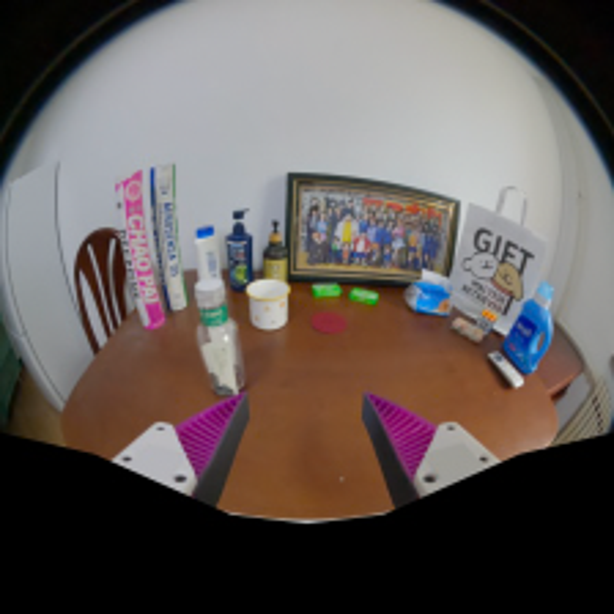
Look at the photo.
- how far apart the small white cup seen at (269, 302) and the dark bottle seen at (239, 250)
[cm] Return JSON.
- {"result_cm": 21.4}
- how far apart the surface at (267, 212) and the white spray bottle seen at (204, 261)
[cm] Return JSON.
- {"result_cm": 27.9}
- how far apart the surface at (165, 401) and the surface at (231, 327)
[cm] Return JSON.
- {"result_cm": 20.5}
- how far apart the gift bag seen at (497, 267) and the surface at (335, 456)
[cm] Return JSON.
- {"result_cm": 65.9}
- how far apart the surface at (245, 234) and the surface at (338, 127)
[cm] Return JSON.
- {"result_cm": 45.7}
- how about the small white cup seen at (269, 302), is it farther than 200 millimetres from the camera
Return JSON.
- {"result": true}
